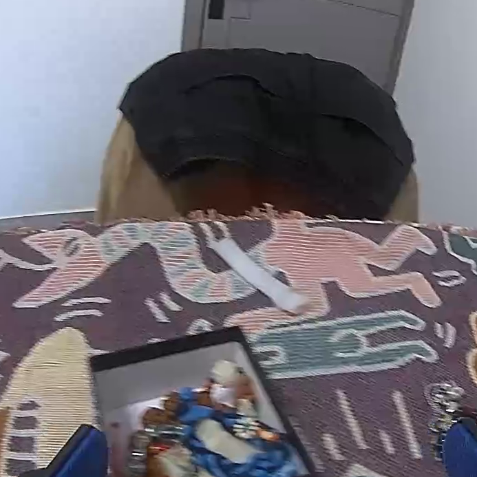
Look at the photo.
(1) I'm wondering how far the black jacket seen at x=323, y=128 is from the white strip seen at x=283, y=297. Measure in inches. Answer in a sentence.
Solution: The estimated distance from the black jacket seen at x=323, y=128 to the white strip seen at x=283, y=297 is 14.2 in.
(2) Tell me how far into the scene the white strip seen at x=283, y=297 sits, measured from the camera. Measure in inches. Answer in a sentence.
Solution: The photo places the white strip seen at x=283, y=297 at a depth of 15.3 in.
